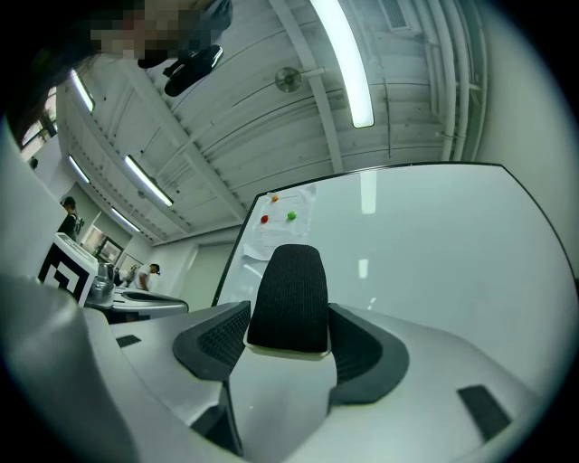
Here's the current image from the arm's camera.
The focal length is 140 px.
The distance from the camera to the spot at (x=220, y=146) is 59.3 inches.
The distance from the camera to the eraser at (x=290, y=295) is 4.0 inches.
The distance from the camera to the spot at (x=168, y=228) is 136.6 inches.
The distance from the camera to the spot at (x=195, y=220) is 116.3 inches.
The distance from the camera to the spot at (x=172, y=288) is 96.4 inches.
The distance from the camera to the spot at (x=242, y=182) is 77.7 inches.
